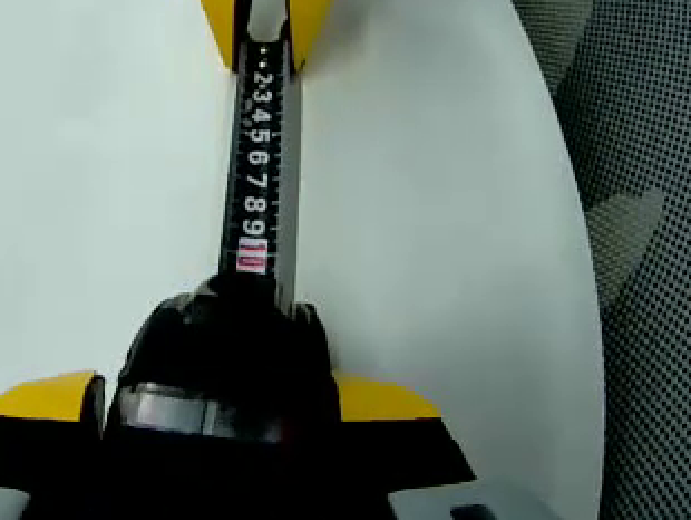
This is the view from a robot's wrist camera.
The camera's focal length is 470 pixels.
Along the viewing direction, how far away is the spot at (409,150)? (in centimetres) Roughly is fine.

20 cm

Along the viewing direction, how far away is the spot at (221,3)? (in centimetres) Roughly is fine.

18 cm

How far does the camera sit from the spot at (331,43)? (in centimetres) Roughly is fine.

22 cm

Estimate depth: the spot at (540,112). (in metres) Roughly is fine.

0.22 m

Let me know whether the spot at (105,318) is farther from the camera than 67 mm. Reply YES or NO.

YES

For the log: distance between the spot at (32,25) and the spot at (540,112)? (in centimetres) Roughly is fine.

30 cm

